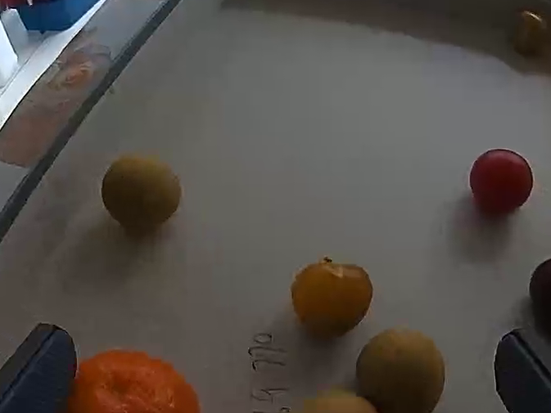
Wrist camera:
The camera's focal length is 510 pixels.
For horizontal centring in the image, the red tomato near (x=503, y=176) has to move to the left.
Toward the round tan-yellow fruit near (x=398, y=368), the shallow tray near (x=320, y=87) must move in the image in this vertical direction: down.
toward the shallow tray near (x=320, y=87), the camera-relative depth direction for the round tan-yellow fruit near (x=398, y=368): farther
From the camera's view, relative to the shallow tray near (x=320, y=87), the red tomato near (x=503, y=176) is on the right.
The position of the round tan-yellow fruit near (x=398, y=368), relative to the yellow fruit near (x=329, y=294) in the camera's left/right, up/down and forward/back directions, is 1.6 cm to the right, 1.6 cm down and 1.6 cm back.
